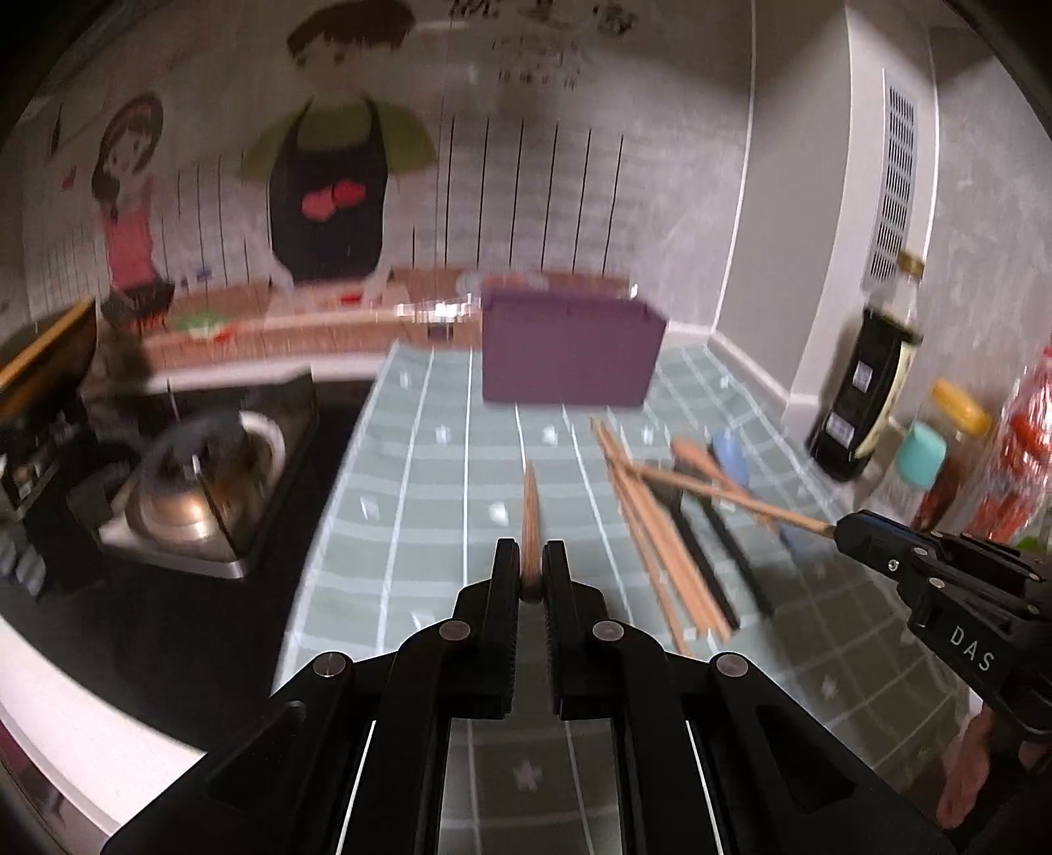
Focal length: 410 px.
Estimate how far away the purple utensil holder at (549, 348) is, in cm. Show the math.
Physical size ~ 18.0 cm
Edges: (482, 344), (658, 355)
Size in pixels = sqrt((658 - 482)**2 + (355 - 344)**2) = 176 px
Distance = focal length * physical size / size in pixels = 410 * 18.0 / 176 = 41.9 cm
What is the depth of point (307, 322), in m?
0.47
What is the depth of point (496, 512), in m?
0.30
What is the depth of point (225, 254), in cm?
39.5
